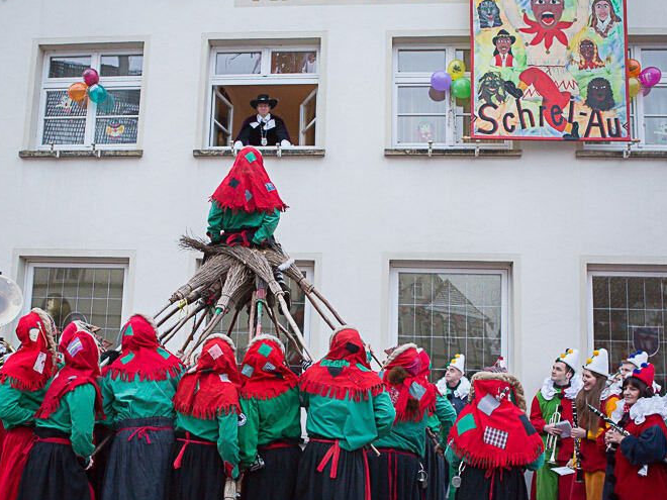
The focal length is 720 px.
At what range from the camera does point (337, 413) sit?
5.03m

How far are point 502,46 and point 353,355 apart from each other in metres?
6.12

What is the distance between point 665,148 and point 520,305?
110 inches

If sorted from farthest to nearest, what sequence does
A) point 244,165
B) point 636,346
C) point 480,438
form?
1. point 636,346
2. point 244,165
3. point 480,438

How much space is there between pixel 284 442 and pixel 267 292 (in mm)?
1677

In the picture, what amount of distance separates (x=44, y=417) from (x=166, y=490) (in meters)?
0.98

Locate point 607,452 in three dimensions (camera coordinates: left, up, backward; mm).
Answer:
(-2036, -1504, -5379)

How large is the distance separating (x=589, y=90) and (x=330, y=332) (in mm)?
4617

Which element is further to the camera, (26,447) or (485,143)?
(485,143)

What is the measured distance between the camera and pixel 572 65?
9.70 meters

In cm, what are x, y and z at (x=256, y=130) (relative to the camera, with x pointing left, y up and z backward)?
(108, 165, -1005)

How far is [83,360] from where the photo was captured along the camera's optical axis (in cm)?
485

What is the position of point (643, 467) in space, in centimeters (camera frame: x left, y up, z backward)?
(-216, -152, -505)

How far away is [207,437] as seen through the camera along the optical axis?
4.96 metres

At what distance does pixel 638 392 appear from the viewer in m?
5.33

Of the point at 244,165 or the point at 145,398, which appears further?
the point at 244,165

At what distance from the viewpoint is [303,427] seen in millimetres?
9261

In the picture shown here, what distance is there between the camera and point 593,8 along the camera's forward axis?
9.80m

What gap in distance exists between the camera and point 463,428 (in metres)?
5.03

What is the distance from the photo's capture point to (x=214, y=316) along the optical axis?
6068 millimetres

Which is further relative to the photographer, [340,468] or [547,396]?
[547,396]

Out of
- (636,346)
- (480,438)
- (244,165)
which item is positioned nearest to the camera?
(480,438)

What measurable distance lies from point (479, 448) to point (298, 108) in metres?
7.07
